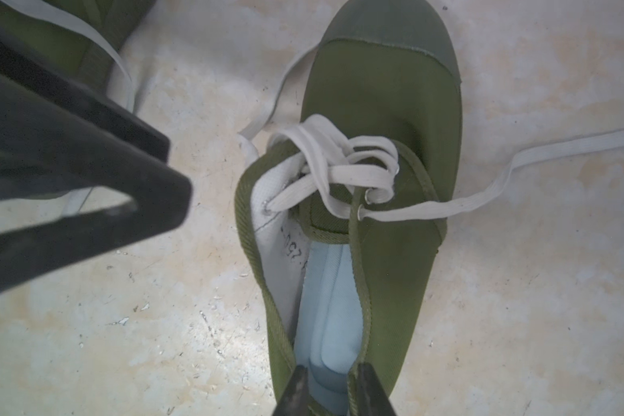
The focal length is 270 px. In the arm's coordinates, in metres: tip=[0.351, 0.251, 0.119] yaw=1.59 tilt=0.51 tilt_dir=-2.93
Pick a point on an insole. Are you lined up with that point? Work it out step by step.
Insole: at (329, 329)
Going straight down, the gripper lands at: (347, 312)
Offset right in the picture: about -0.011 m
Offset up in the picture: about -0.010 m
Picture right, in the arm's axes = (cos(yaw), sin(yaw)) = (cos(1.59), sin(1.59)) = (-0.019, 1.000)
Picture up, in the arm's axes = (-sin(yaw), cos(yaw)) = (-1.000, -0.019)
Move = offset right * picture right + offset up * picture up = -0.011 * (-0.019, 1.000) + (-0.010) * (-1.000, -0.019) = (0.010, -0.011) m
Goal = tip + move = (0.351, 0.251) + (0.010, -0.011) = (0.361, 0.240) m
Distance to move = sqrt(0.010^2 + (-0.011)^2) = 0.015 m
Lined up (within 0.02 m)? 0.015 < 0.02, so yes
